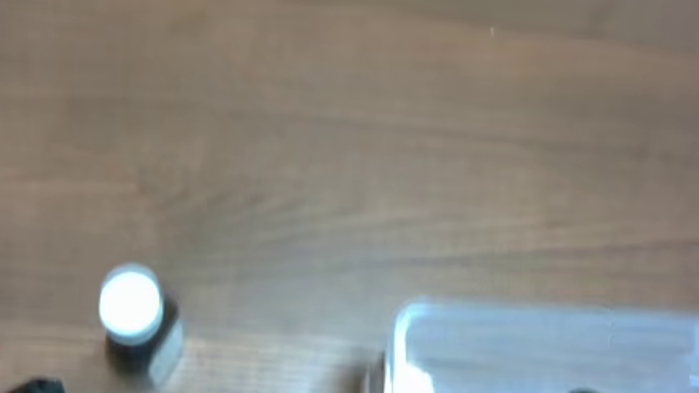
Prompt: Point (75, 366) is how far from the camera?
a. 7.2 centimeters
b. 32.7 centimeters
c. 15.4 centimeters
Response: b

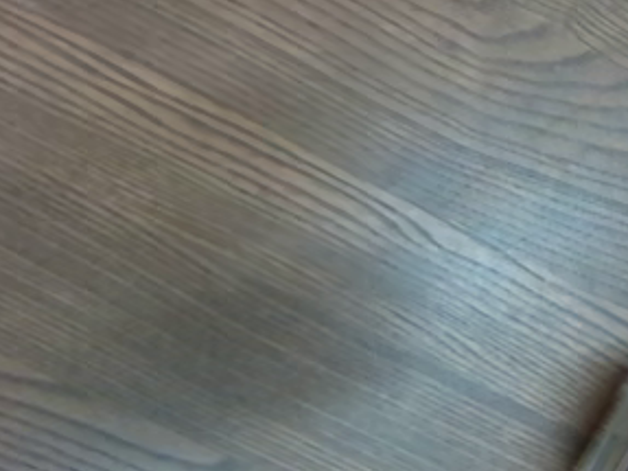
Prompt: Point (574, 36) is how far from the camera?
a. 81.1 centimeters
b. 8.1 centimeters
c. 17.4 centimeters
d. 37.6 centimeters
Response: d

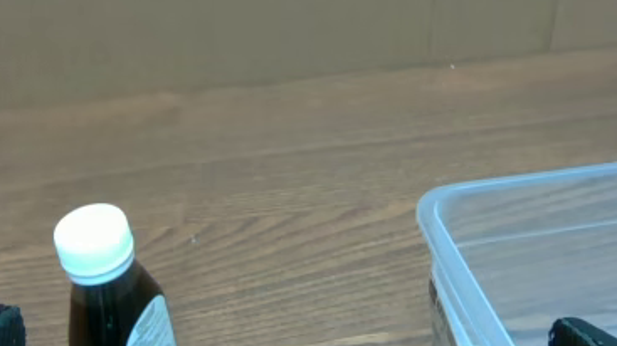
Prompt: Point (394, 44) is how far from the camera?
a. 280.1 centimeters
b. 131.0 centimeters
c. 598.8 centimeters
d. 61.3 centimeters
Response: d

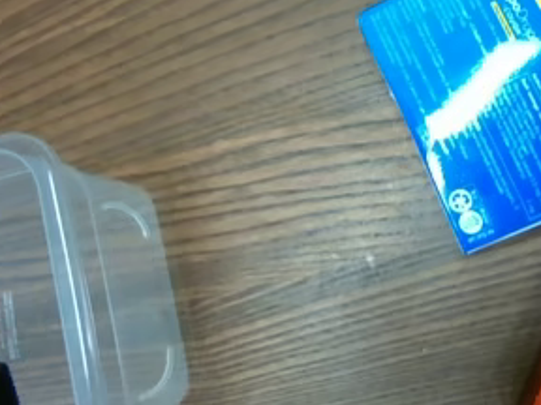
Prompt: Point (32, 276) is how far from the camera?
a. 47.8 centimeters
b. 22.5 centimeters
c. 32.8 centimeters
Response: c

